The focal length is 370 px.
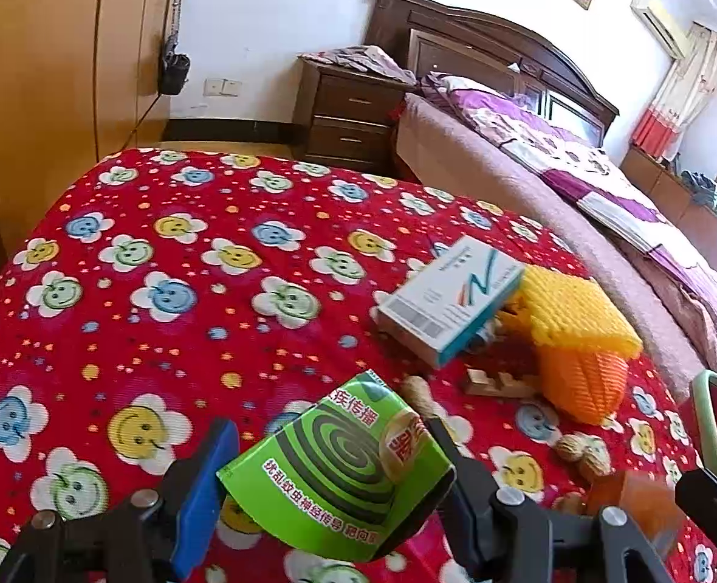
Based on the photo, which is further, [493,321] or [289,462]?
[493,321]

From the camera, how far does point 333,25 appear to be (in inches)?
58.79

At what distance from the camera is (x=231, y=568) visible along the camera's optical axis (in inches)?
4.19

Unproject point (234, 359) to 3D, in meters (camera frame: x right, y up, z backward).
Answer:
(-0.064, -0.034, -0.182)

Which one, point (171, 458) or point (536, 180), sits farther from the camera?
point (536, 180)

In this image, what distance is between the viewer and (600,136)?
2.290m

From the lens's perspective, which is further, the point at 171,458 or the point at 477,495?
the point at 171,458

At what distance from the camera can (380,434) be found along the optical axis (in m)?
0.107

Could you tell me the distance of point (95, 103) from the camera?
50.8cm

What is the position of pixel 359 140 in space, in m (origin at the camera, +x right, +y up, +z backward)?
(0.012, 0.695, -1.626)

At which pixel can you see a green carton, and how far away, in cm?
(336,473), 9.6 cm

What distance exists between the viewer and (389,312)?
0.707 ft

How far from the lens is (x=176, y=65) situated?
42.81 inches

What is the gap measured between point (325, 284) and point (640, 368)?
1.011 feet

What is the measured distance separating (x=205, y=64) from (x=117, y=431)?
1845mm

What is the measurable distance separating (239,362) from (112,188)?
220mm

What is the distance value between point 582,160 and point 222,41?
1.867 metres

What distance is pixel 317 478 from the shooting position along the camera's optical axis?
93mm
